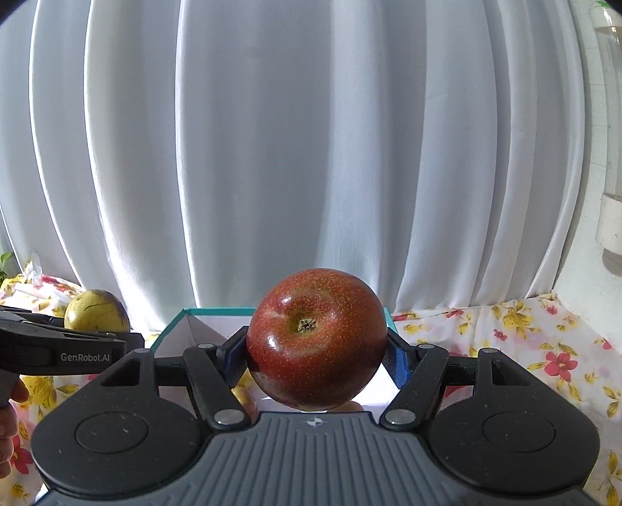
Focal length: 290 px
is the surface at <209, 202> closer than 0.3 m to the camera no
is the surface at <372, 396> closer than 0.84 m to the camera yes
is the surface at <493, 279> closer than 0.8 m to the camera yes
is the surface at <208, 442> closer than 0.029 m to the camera no
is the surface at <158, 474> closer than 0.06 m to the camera yes
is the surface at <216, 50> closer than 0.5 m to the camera yes
